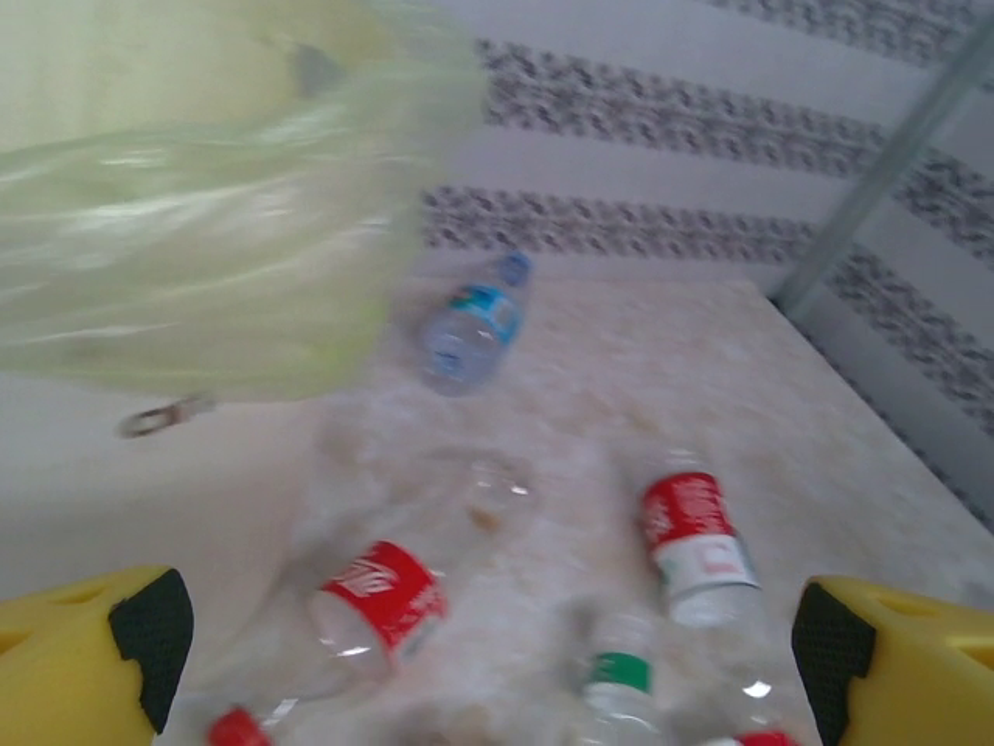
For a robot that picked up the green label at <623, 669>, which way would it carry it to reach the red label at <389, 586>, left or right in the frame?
left
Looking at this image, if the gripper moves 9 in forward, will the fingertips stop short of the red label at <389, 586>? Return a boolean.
false
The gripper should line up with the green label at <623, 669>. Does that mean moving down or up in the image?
down
